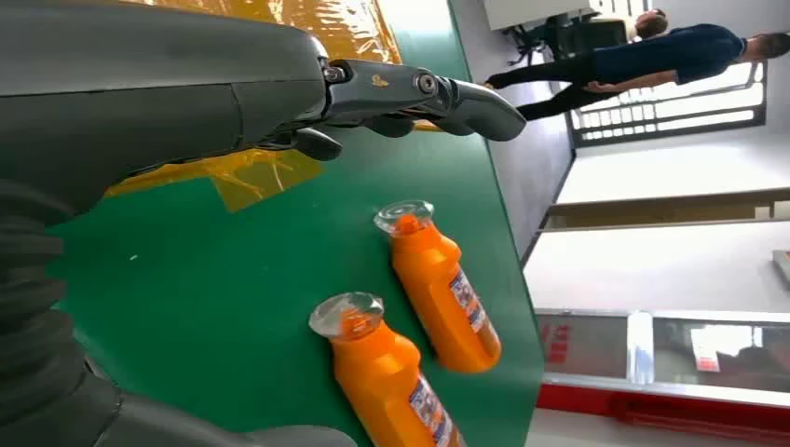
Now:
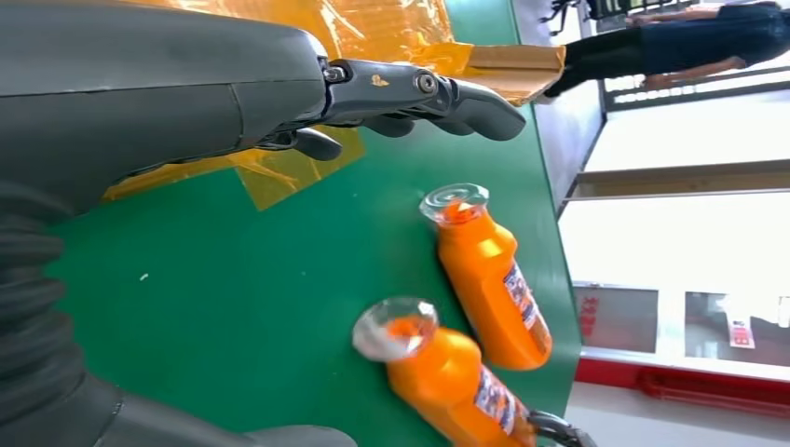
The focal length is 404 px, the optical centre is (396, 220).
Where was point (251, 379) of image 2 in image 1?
[216, 354]
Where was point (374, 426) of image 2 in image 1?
[328, 411]
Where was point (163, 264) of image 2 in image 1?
[146, 250]
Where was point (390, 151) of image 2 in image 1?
[348, 172]
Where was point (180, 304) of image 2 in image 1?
[158, 284]
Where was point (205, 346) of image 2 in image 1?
[177, 322]
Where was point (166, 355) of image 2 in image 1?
[144, 325]
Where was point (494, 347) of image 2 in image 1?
[444, 350]
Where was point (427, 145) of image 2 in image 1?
[384, 168]
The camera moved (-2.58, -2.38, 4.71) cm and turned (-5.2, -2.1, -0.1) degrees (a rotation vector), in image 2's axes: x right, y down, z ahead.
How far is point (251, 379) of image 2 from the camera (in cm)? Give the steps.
In image 1: (216, 354)
Lens distortion: small
With the camera's turn undone = (216, 354) rotated by (5.2, 2.1, 0.1) degrees = (238, 312)
Parallax in y = 312 - 379 = -67 px
Pixels from centre = 312 - 220 = 92 px
Depth = (focal length * move down - pixels from centre * move ahead) / parallax = (404 * (-2.38) - 92 * 4.71) / (-67) = (-961.52 - 433.32) / (-67) = -1394.84 / (-67) = 20.8 cm
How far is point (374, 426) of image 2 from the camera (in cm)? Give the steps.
In image 1: (328, 411)
Lens distortion: small
With the camera's turn undone = (328, 411) rotated by (5.2, 2.1, 0.1) degrees = (345, 367)
Parallax in y = 367 - 426 = -59 px
Pixels from centre = 367 - 220 = 147 px
Depth = (focal length * move down - pixels from centre * move ahead) / parallax = (404 * (-2.38) - 147 * 4.71) / (-59) = (-961.52 - 692.37) / (-59) = -1653.89 / (-59) = 28.0 cm
